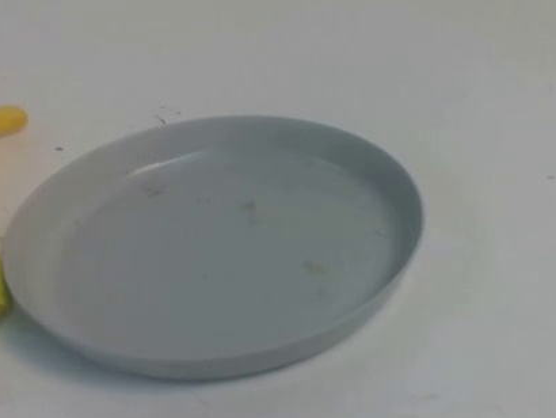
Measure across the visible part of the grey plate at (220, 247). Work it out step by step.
Physical size: about 19.2 cm
Edges: (6, 274), (422, 222)
Size in the image = sqrt((422 - 6)^2 + (274 - 222)^2) = 419 px
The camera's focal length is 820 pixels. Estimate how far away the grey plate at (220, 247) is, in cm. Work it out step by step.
Depth = focal length * physical size / size in the image = 820 * 19.2 / 419 = 37.6 cm
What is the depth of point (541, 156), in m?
0.457
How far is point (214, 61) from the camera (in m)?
0.561
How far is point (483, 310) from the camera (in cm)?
36.1
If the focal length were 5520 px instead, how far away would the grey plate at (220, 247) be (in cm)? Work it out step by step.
Depth = focal length * physical size / size in the image = 5520 * 19.2 / 419 = 252.9 cm
